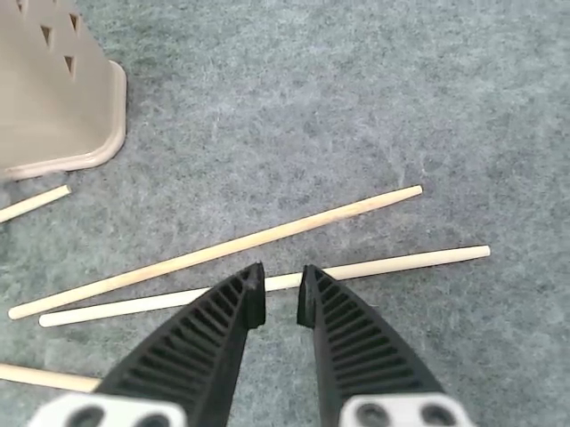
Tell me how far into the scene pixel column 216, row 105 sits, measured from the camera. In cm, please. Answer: ~21.7 centimetres
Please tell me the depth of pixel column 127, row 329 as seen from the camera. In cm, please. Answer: ~17.2 centimetres
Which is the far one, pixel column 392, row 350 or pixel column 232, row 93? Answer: pixel column 232, row 93
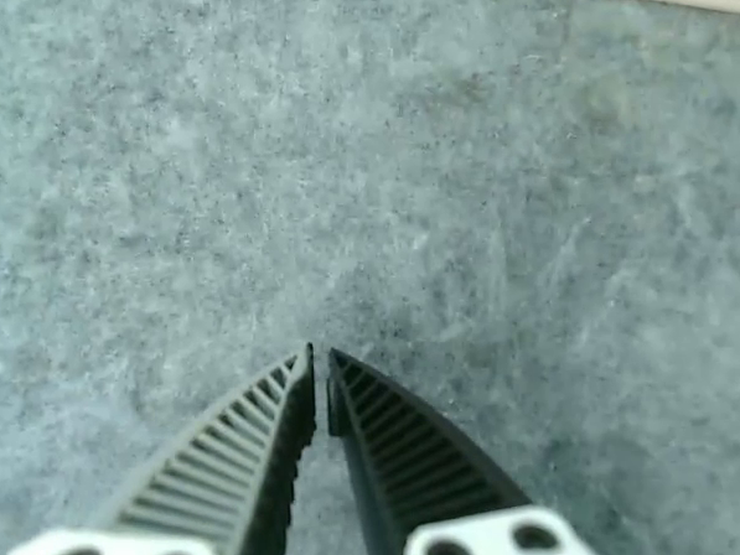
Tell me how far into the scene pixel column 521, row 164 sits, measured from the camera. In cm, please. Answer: ~16.6 centimetres
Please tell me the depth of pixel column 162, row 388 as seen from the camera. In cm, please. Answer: ~14.9 centimetres
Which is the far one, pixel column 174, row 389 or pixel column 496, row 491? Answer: pixel column 174, row 389
